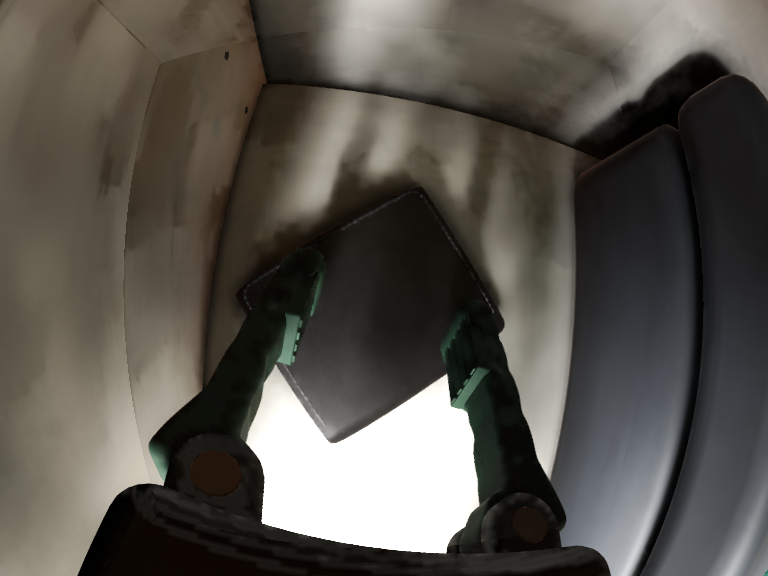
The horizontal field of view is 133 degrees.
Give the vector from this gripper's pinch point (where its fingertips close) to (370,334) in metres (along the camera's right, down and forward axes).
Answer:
(-0.008, 0.014, 0.020)

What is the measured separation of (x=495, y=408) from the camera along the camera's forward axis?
0.300 feet

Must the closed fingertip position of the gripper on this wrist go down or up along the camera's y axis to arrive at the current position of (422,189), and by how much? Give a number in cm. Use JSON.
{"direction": "up", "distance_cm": 6.0}

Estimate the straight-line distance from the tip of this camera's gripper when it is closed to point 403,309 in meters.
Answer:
0.03

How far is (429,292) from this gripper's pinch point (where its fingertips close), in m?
0.03

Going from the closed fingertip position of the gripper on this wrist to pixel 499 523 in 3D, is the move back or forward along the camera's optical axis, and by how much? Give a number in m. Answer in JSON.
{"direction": "back", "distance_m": 0.082}

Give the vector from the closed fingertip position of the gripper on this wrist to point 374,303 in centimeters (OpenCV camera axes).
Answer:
(-0.6, -0.1, 2.2)

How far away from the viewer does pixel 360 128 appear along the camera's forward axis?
184 mm

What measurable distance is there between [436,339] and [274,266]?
8.6cm

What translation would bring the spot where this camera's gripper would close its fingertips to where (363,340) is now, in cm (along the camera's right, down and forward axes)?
(-1.1, 1.7, 1.9)

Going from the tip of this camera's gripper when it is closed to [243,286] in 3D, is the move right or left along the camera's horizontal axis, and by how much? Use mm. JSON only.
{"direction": "left", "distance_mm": 69}

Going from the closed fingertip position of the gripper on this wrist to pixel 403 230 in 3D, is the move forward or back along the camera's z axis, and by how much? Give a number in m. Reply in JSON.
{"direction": "forward", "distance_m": 0.027}

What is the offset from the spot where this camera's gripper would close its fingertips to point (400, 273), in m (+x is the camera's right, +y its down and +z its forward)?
(0.007, -0.015, 0.025)

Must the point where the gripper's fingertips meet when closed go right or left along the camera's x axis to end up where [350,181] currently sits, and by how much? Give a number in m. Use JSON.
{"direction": "left", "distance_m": 0.020}

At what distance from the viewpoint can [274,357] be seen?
93 mm

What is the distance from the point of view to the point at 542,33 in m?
0.12

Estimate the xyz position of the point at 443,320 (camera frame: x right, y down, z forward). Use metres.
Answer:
(0.029, 0.016, 0.162)

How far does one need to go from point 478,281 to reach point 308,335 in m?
0.09

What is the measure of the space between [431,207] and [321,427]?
4.86 inches

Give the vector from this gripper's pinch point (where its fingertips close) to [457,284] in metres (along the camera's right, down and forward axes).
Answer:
(0.036, -0.010, 0.029)
